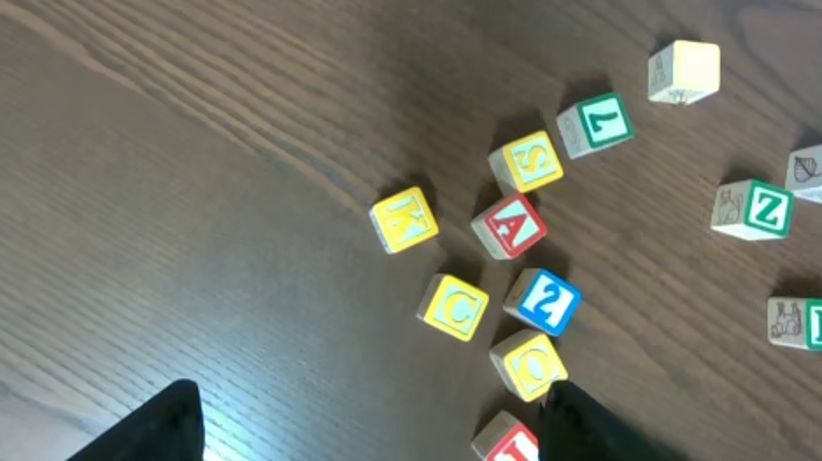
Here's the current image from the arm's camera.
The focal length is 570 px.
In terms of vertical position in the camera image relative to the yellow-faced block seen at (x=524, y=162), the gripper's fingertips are further down.
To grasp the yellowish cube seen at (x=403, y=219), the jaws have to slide right.
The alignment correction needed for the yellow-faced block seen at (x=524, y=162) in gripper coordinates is 9 cm right and 5 cm down.
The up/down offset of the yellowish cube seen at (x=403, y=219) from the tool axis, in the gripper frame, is 8 cm down.
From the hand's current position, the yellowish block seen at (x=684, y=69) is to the right.
